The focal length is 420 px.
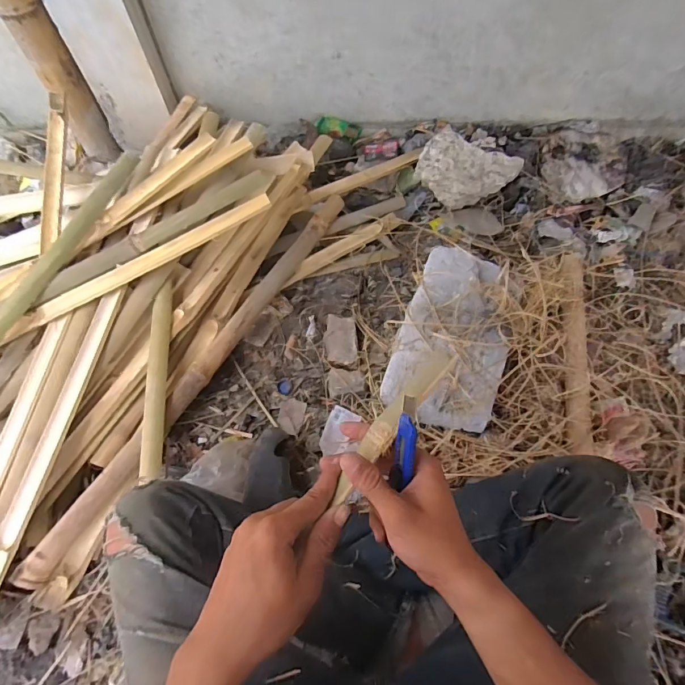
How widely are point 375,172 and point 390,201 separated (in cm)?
7.9

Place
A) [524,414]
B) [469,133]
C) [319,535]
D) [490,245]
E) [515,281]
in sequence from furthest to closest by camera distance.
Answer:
[469,133]
[490,245]
[515,281]
[524,414]
[319,535]

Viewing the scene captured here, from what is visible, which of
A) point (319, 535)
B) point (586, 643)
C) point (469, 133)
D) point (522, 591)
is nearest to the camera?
point (319, 535)

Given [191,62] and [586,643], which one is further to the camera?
[191,62]

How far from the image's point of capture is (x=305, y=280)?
3.088 ft

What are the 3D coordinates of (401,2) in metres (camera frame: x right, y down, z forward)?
(0.123, -0.708, 0.867)

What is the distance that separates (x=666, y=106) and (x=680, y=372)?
679mm

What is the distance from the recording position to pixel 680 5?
84.0 cm

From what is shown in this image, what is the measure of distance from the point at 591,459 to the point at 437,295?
1.310ft

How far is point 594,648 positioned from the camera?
0.421m

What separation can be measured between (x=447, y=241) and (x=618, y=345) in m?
0.413

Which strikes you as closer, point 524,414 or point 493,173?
point 524,414

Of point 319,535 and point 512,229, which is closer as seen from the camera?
point 319,535

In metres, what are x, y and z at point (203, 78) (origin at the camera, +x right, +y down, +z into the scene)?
(-0.333, -0.632, 0.997)

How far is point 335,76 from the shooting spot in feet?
3.281

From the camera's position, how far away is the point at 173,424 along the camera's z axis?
75.3cm

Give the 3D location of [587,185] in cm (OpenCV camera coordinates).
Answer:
(59.2, -38.0, 100.5)

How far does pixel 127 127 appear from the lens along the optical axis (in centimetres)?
106.4

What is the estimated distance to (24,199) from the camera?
1.048 metres

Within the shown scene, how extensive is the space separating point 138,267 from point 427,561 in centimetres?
66.8

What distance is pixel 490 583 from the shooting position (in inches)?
12.66

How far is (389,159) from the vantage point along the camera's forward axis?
1058 millimetres

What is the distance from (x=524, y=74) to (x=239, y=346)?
907mm
